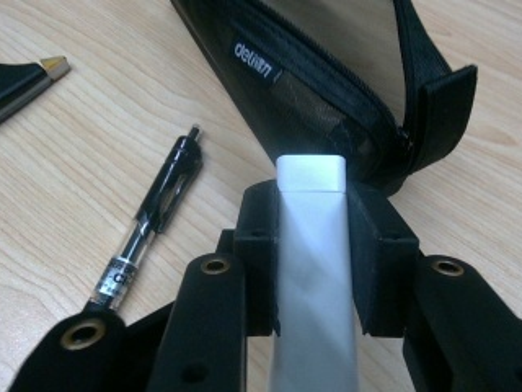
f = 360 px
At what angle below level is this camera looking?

about 61 deg

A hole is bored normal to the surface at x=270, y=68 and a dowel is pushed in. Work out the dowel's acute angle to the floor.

about 29 deg

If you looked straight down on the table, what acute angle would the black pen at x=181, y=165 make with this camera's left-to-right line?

about 71 deg

